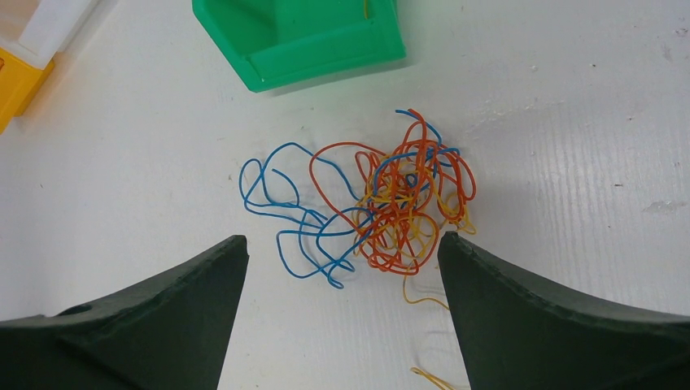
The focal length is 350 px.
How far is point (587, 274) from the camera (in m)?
0.21
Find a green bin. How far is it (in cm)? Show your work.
Location: (290, 54)
Opposite edges: (217, 45), (403, 45)
Apparent span = 403 − 217 = 186 px
Actual span ≈ 12.4 cm
Depth = focal length × actual span ÷ apparent span = 350 × 12.4 ÷ 186 = 23.3 cm
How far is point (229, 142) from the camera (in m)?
0.31
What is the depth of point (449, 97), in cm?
23.6
